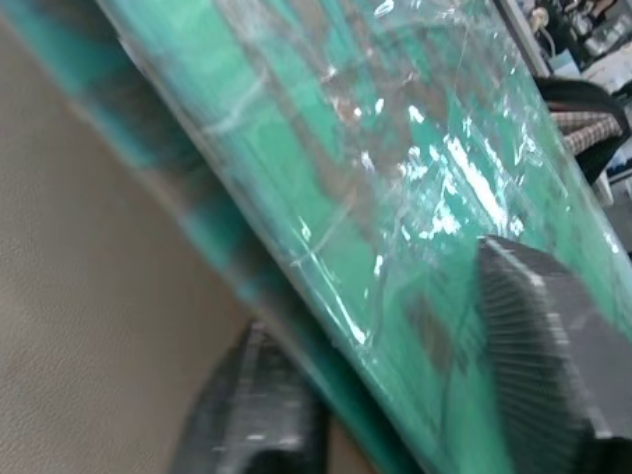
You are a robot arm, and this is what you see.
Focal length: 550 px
[request] How far into the scene is pixel (345, 255), counting from the camera?
[reply] about 0.071 metres
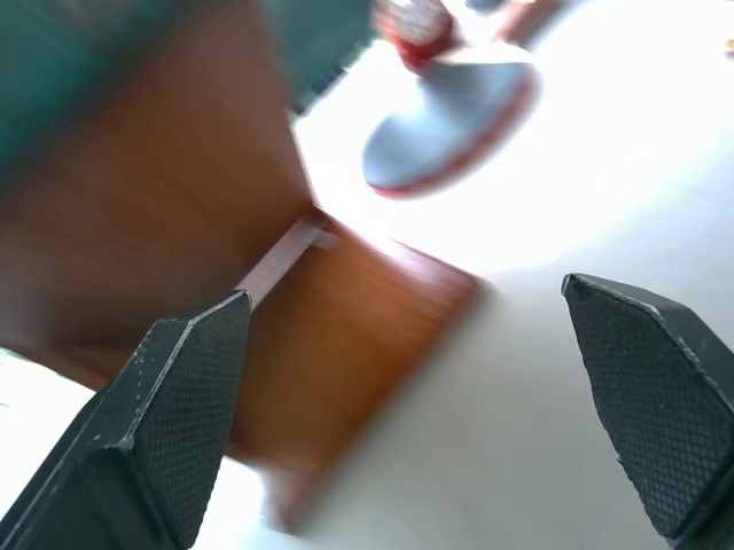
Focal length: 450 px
[request] How far into the scene is pixel (645, 411), counting from the camera?
[reply] about 0.074 metres
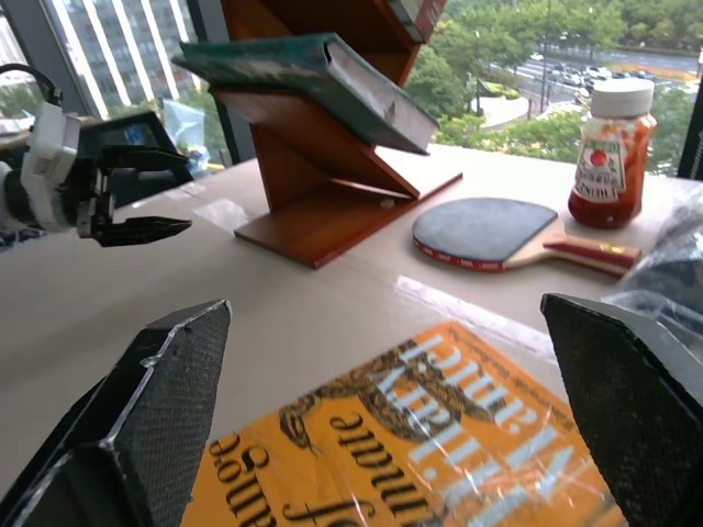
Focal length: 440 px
[request] How far into the scene is pixel (613, 183), counting from the camera?
[reply] about 0.403 metres
